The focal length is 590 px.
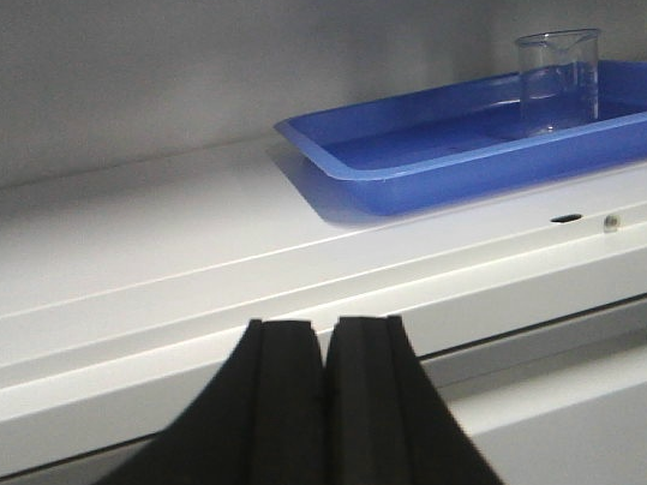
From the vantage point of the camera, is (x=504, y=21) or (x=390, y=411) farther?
(x=504, y=21)

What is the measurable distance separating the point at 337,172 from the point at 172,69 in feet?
1.16

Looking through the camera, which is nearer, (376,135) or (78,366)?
(78,366)

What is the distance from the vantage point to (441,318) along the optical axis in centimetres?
26.7

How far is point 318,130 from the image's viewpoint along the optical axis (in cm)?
55.2

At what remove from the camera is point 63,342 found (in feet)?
0.87

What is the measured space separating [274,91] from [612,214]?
1.425 ft

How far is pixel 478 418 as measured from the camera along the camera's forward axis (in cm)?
29.3

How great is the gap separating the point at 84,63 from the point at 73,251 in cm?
29.5

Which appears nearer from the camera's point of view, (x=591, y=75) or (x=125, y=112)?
(x=591, y=75)

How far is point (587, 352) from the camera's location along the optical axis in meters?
0.31

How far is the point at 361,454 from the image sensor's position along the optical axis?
7.6cm

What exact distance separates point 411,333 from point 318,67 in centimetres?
45.9

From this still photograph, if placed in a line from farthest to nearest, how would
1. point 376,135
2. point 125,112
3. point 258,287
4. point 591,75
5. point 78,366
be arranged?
1. point 125,112
2. point 376,135
3. point 591,75
4. point 258,287
5. point 78,366

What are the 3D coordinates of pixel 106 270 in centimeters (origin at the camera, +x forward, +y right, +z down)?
(34.5, -12.5, 1.6)

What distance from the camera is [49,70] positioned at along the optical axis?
59.3 centimetres

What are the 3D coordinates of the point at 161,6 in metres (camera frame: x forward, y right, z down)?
(0.598, -0.166, -0.242)

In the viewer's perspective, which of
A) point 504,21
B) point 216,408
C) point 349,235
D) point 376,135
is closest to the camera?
point 216,408

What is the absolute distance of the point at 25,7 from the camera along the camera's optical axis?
1.867 ft

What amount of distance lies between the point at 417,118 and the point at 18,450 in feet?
1.45

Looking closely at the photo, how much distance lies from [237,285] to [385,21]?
0.47m

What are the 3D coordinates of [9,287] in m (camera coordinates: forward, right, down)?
(0.344, -0.179, 0.025)

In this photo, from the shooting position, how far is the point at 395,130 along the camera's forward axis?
564 millimetres
